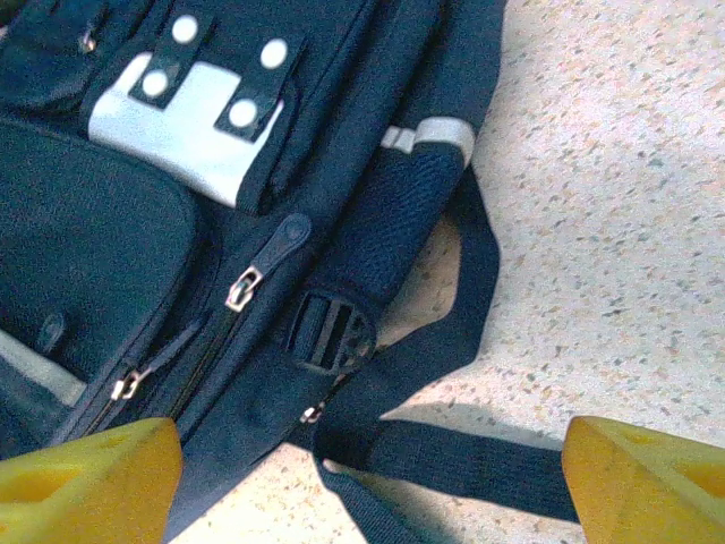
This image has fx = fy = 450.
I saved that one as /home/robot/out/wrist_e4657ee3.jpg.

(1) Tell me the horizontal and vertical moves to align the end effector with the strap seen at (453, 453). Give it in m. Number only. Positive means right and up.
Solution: (+0.033, -0.067)
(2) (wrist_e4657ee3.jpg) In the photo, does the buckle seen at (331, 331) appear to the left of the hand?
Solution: Yes
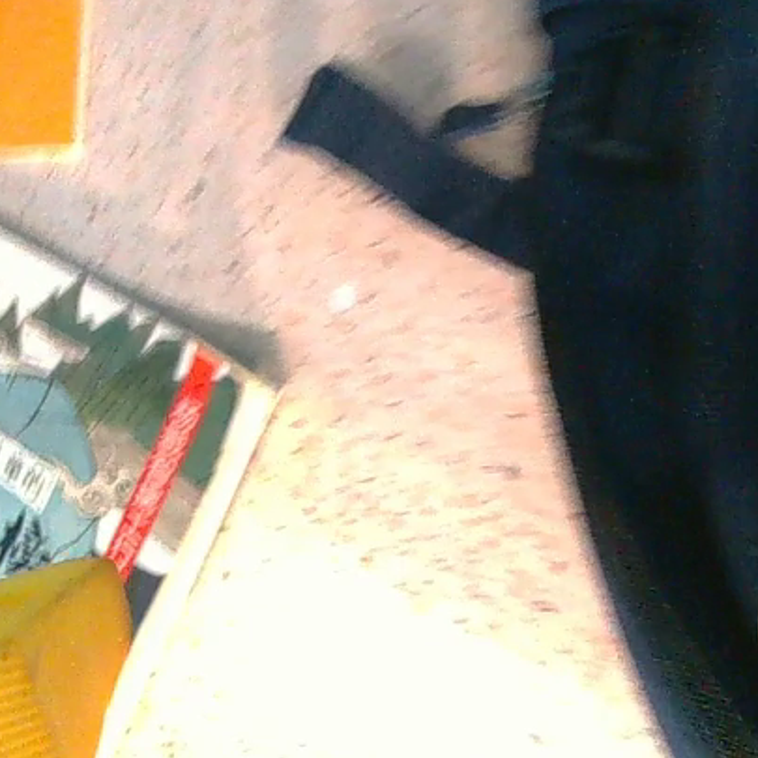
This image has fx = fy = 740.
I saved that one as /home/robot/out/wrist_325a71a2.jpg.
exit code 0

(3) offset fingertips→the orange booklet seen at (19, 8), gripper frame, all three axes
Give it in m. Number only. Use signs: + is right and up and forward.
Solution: (-0.152, +0.058, +0.217)
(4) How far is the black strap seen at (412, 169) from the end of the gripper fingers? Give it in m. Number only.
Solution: 0.137
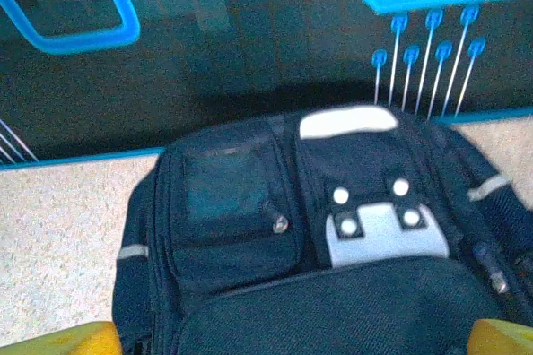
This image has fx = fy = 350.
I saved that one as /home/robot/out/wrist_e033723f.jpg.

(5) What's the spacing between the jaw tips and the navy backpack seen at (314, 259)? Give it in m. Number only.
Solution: 0.212
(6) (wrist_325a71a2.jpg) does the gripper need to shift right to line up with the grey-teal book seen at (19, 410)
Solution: No
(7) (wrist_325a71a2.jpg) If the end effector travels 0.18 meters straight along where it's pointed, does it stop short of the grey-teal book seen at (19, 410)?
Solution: No
